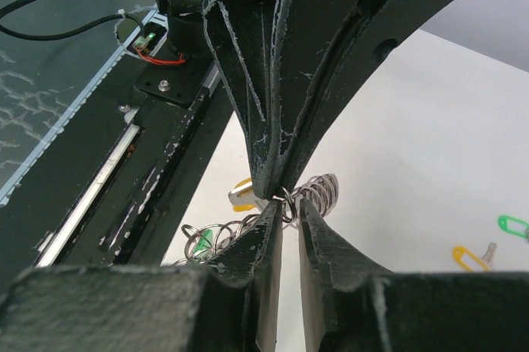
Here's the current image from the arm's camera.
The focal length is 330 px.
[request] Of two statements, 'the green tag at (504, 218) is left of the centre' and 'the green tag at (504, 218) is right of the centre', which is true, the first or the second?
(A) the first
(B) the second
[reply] (B) the second
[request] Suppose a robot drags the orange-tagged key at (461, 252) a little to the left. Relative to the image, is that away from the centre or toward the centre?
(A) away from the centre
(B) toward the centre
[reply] (B) toward the centre
